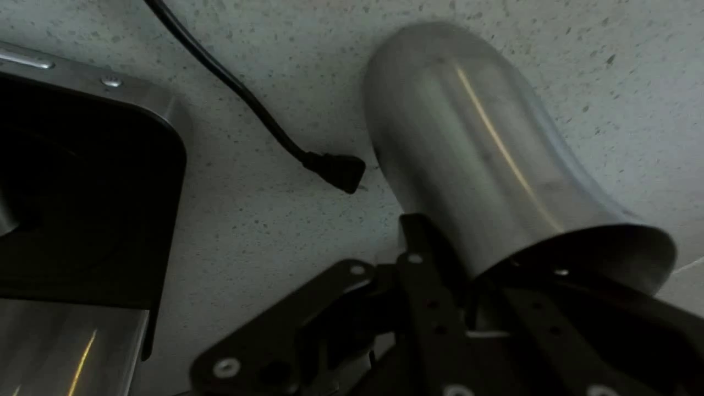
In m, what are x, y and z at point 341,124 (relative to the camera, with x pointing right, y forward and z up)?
(-0.009, 0.265, 0.050)

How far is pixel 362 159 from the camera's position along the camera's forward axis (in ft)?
0.941

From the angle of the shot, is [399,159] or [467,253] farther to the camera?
[399,159]

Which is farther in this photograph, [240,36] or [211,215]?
[211,215]

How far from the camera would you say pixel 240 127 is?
0.255 metres

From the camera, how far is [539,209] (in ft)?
0.421

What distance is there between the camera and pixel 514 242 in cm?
12.6

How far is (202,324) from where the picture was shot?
391mm

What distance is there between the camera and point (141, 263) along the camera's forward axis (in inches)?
10.62

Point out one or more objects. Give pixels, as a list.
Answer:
- loose black cord plug (338, 167)

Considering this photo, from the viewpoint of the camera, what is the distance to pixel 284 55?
0.753 ft

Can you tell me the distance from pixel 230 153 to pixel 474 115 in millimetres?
171

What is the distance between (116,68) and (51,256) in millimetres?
127

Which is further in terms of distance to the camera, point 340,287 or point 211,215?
point 211,215

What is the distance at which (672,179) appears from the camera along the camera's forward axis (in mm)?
355

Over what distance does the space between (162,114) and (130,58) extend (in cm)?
3.9

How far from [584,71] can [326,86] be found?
171 millimetres

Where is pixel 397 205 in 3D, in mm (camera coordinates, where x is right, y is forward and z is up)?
(35, 324, -5)
